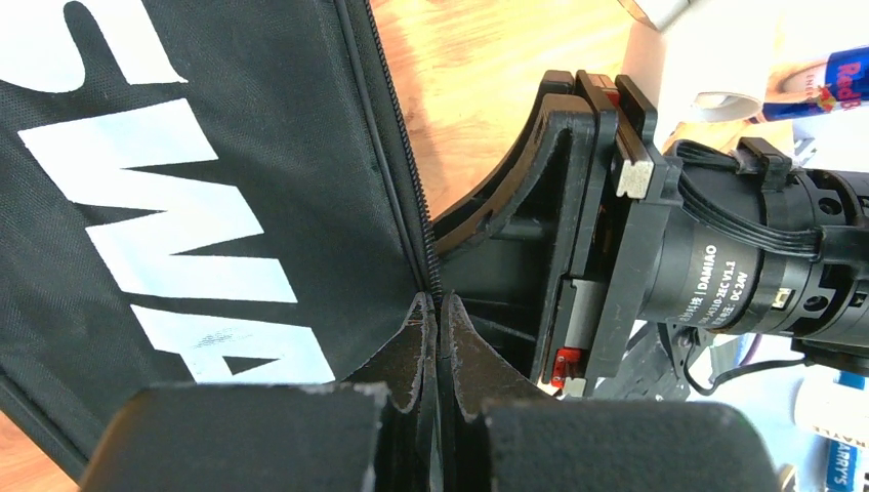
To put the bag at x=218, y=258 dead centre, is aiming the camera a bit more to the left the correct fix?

yes

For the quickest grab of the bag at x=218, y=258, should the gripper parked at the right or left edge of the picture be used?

left

